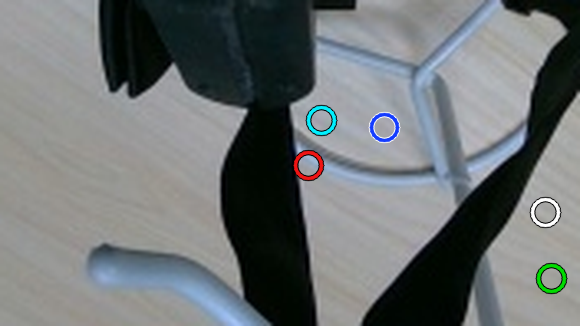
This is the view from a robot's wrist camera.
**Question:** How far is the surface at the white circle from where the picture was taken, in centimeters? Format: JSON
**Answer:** {"estimate_cm": 32.9}

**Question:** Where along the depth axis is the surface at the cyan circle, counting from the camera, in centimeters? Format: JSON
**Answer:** {"estimate_cm": 30.8}

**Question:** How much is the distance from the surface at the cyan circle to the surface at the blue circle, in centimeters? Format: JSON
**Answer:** {"estimate_cm": 2.7}

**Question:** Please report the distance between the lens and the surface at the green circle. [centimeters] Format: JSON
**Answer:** {"estimate_cm": 35.4}

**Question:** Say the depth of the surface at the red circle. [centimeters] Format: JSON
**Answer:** {"estimate_cm": 32.2}

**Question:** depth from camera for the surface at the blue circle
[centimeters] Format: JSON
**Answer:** {"estimate_cm": 30.8}

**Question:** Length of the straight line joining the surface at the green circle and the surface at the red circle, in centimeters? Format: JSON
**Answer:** {"estimate_cm": 13.7}

